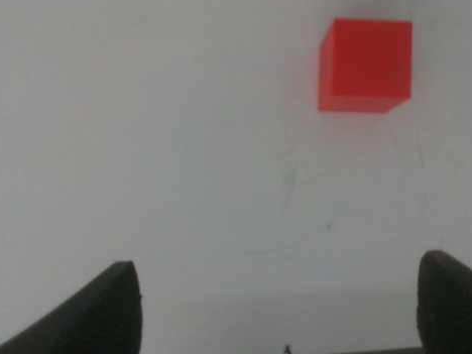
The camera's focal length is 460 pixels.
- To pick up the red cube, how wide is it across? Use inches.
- 2.3 in
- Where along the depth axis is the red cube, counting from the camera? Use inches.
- 10.8 in
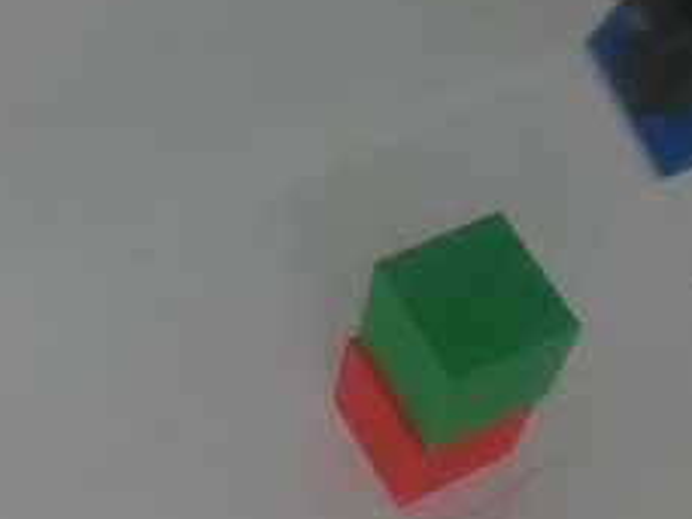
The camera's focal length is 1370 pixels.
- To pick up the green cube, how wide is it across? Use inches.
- 2.5 in
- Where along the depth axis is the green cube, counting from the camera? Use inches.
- 17.0 in
